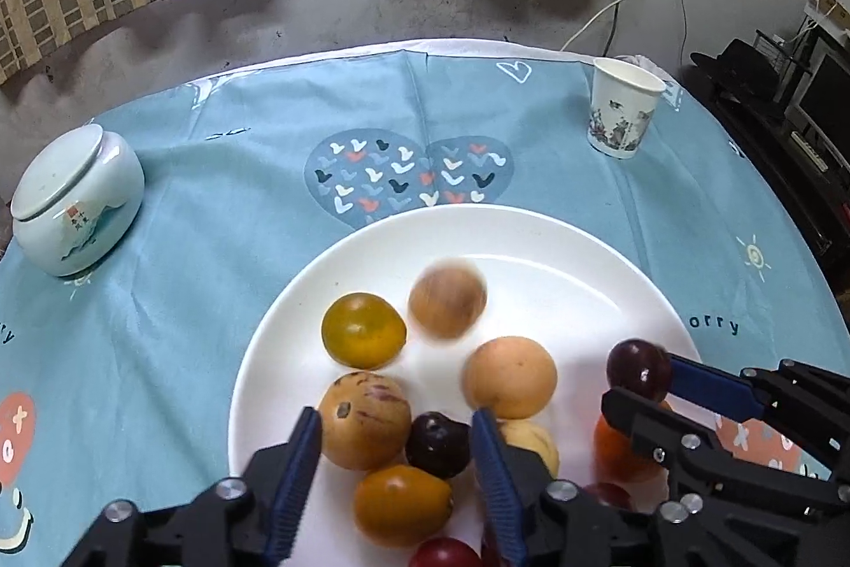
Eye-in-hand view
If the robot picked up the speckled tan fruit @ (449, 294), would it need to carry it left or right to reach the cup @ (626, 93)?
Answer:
Right
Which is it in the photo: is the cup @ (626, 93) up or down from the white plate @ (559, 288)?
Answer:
Up
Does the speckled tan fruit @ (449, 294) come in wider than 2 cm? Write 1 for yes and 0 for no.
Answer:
1
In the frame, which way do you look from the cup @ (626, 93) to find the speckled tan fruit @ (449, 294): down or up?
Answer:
Down
